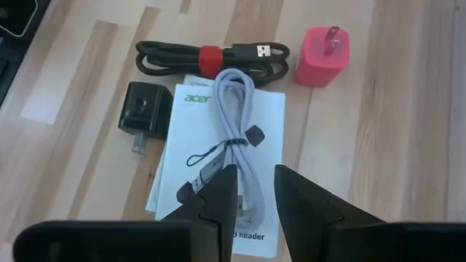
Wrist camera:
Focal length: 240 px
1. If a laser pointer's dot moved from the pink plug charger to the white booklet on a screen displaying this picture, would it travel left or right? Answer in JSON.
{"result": "left"}
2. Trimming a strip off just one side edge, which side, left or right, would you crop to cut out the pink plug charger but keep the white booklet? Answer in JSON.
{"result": "right"}
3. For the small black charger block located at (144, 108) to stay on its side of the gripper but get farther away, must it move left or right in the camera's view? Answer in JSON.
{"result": "left"}
